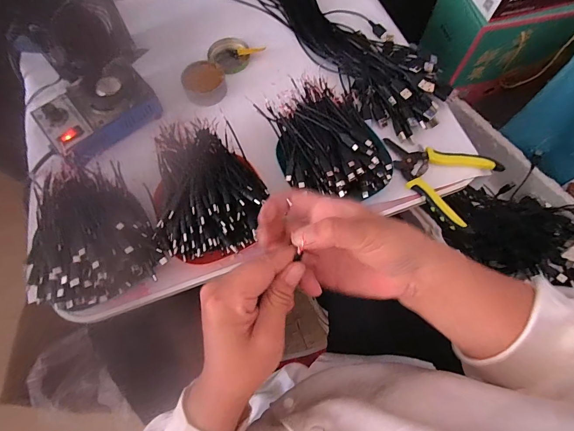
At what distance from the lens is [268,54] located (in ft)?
1.865

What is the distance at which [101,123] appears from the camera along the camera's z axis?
475 millimetres

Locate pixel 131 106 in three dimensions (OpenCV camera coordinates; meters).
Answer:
(-0.216, -0.152, 0.485)

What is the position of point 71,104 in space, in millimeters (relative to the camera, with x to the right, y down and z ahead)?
(-298, -153, 482)

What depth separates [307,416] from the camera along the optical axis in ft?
0.937

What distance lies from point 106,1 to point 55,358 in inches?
24.60

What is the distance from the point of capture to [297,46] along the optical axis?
1.849 feet

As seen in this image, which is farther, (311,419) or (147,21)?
(147,21)

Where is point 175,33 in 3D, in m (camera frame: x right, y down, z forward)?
(-0.191, -0.312, 0.596)

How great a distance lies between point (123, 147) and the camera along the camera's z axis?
0.476 meters

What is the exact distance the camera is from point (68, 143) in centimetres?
44.7

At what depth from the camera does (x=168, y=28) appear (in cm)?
59.5

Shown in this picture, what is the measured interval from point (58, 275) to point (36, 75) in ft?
1.346

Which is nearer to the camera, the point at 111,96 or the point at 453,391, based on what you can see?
the point at 453,391

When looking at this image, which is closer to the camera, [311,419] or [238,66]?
[311,419]

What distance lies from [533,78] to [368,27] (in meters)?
0.483

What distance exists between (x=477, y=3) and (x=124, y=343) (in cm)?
85.0

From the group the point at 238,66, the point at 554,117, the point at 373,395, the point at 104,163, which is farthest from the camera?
the point at 554,117

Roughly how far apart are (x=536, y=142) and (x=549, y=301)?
563 mm

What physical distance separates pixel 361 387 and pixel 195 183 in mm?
271

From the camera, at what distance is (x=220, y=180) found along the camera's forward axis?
0.402m

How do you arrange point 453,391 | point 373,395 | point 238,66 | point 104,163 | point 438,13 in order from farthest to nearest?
point 438,13, point 238,66, point 104,163, point 373,395, point 453,391

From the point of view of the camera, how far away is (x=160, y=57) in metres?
0.573
